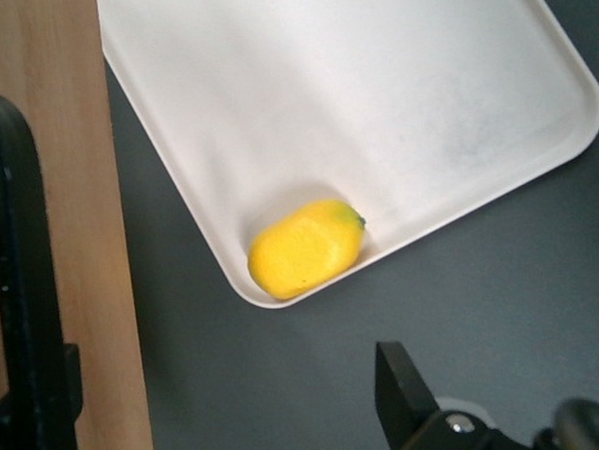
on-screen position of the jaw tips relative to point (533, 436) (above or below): above
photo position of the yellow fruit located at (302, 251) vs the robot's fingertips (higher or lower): higher
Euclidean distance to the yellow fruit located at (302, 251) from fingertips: 16.0 cm
